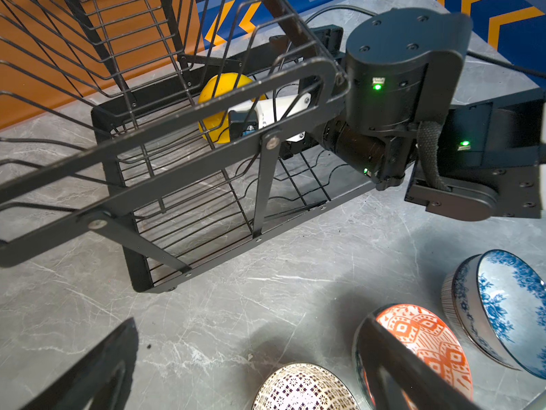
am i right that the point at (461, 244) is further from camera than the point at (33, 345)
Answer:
yes
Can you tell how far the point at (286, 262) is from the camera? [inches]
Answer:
13.5
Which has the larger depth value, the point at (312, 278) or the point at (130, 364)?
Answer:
point at (312, 278)
